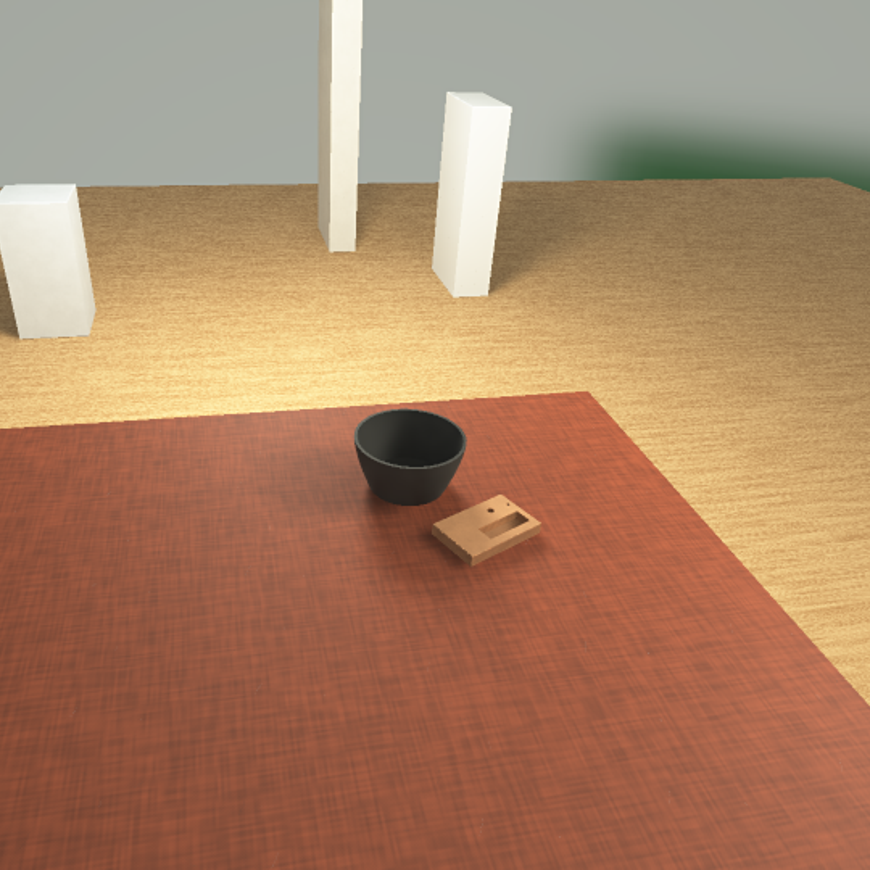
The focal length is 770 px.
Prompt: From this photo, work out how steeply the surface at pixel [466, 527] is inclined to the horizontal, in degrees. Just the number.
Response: 0

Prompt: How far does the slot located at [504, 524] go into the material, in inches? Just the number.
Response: 0.5

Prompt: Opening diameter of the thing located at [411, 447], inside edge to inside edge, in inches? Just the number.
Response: 5.4

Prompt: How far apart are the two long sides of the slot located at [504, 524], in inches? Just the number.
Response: 0.9

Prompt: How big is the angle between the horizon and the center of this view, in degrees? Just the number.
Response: 32

